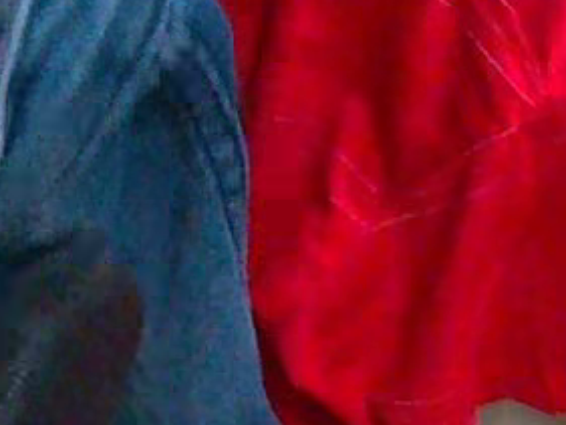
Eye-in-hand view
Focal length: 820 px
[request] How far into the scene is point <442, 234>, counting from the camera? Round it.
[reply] Approx. 31 centimeters.
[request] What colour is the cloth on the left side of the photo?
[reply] Blue.
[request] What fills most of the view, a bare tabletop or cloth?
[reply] Cloth fills nearly the whole view, with only a small patch of a pale background at the bottom right.
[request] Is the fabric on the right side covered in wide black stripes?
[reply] No, it has thin pale lines.
